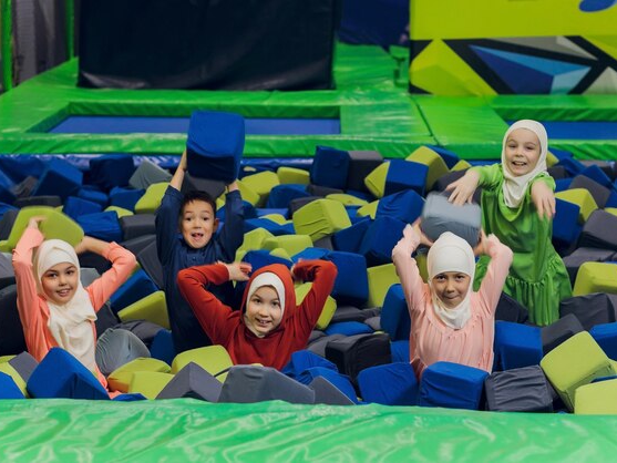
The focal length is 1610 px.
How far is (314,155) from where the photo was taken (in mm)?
8925

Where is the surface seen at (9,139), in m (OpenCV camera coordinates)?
(-1.67, -0.52, 9.02)

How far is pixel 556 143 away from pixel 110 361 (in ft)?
14.1

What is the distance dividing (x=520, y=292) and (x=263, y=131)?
4563mm

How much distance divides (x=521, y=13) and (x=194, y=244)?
20.6 feet

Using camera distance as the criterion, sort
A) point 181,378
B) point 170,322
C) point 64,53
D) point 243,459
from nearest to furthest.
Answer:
1. point 243,459
2. point 181,378
3. point 170,322
4. point 64,53

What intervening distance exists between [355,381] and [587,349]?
0.78 meters

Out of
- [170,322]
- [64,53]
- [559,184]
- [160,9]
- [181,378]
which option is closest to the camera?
[181,378]

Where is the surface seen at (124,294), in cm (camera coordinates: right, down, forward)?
(-70, 24, 611)

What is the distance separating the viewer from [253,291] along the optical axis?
512 centimetres

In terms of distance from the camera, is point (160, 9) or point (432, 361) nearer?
point (432, 361)

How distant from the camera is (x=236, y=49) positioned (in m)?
12.2

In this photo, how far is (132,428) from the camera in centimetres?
382

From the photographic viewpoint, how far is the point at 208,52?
12150 mm

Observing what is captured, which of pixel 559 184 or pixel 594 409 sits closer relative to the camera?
pixel 594 409

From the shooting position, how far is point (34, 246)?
5.28 m

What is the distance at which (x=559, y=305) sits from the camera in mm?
5910

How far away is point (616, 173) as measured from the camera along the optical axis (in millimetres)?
8769

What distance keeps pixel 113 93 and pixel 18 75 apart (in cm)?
163

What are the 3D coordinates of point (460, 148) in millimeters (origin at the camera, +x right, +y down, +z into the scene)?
(837, -455, 8886)

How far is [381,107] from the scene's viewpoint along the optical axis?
427 inches

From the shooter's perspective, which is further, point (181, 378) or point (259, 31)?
point (259, 31)

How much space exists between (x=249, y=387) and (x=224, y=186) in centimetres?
214
